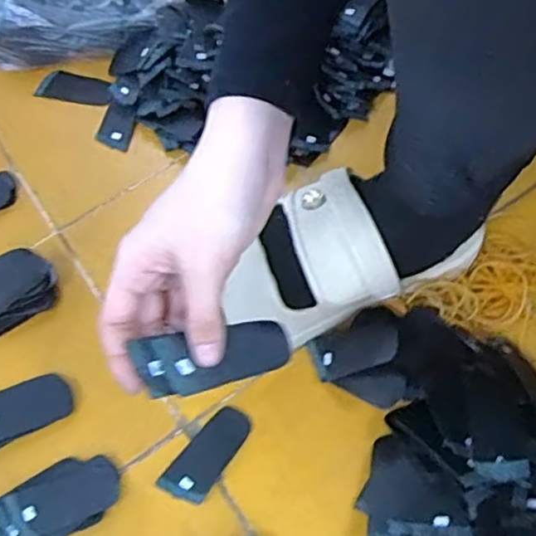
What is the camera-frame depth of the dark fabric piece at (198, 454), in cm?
44.6
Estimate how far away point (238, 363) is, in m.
0.340
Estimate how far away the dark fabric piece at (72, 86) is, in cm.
59.8
